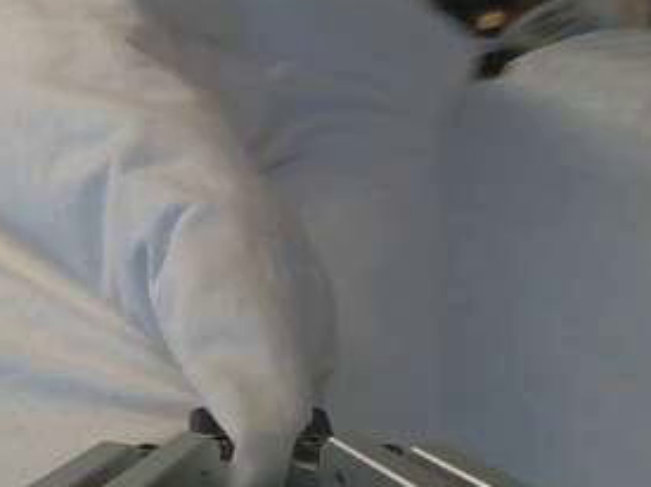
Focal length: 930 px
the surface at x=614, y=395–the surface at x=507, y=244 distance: 320 millimetres
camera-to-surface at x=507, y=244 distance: 958 millimetres
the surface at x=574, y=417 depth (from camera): 622 millimetres
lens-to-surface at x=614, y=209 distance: 1095 millimetres
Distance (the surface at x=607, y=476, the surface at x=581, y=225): 509 millimetres
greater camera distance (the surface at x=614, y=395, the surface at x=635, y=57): the surface at x=635, y=57
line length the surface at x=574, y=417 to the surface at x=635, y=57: 1158 millimetres
